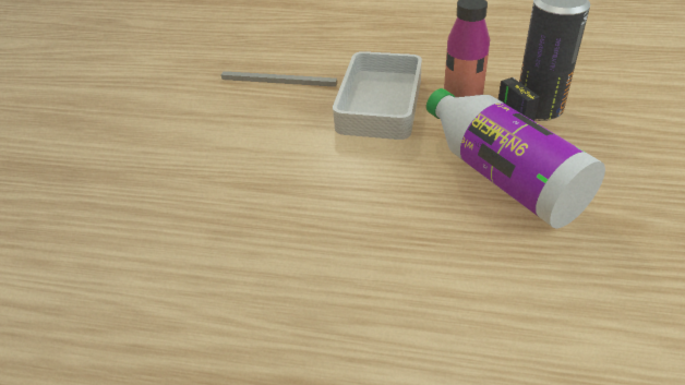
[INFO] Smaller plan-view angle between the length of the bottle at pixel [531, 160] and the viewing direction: 30 deg
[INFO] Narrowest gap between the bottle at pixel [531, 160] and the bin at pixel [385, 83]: 0.6 inches
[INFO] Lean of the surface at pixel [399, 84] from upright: 90 deg
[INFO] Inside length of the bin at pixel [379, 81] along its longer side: 4.9 inches
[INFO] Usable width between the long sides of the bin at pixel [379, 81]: 3.1 inches
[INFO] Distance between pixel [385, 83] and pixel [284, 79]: 5.0 inches
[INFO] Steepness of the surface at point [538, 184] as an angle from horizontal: 64 deg
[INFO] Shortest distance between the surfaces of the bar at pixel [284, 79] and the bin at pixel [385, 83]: 0.7 inches
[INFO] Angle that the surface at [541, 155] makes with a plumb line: 64 deg
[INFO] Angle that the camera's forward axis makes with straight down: 46 deg
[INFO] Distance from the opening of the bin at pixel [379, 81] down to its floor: 1.0 inches
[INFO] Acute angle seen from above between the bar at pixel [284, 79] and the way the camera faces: 75 deg
